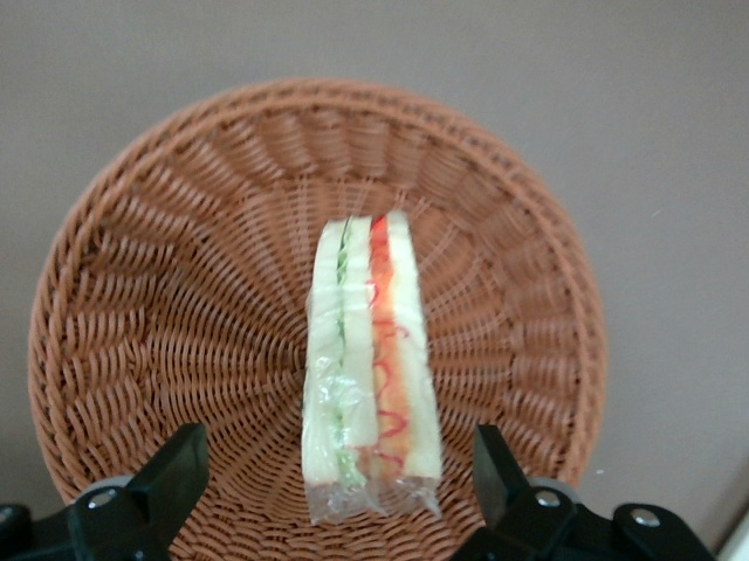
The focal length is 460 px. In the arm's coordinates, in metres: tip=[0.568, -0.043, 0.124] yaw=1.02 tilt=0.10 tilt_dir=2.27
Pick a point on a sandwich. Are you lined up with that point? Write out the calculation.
Sandwich: at (369, 364)
Going straight down, the gripper lands at: (344, 431)
Gap right in the image: about 0.009 m
Gap up in the image: about 0.022 m
Image right, in the arm's axes = (cos(yaw), sin(yaw)) = (cos(1.02), sin(1.02)) = (0.523, 0.852)
Image up, in the arm's axes = (-sin(yaw), cos(yaw)) = (-0.852, 0.523)
Move = gap right * image right + gap up * image up = 0.009 * (0.523, 0.852) + 0.022 * (-0.852, 0.523) = (-0.014, 0.019) m
Goal = tip + move = (0.568, -0.043) + (-0.014, 0.019) = (0.554, -0.024) m
Distance to move = sqrt((-0.014)^2 + 0.019^2) = 0.024 m
Lined up (within 0.02 m)? 0.024 >= 0.02, so no
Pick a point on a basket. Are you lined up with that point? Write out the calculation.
Basket: at (153, 293)
Going straight down, the gripper lands at: (344, 431)
Gap right in the image: about -0.115 m
Gap up in the image: about 0.042 m
Image right, in the arm's axes = (cos(yaw), sin(yaw)) = (cos(1.02), sin(1.02)) = (0.523, 0.852)
Image up, in the arm's axes = (-sin(yaw), cos(yaw)) = (-0.852, 0.523)
Move = gap right * image right + gap up * image up = -0.115 * (0.523, 0.852) + 0.042 * (-0.852, 0.523) = (-0.096, -0.076) m
Goal = tip + move = (0.568, -0.043) + (-0.096, -0.076) = (0.472, -0.119) m
Distance to move = sqrt((-0.096)^2 + (-0.076)^2) = 0.122 m
Lined up (within 0.02 m)? 0.122 >= 0.02, so no
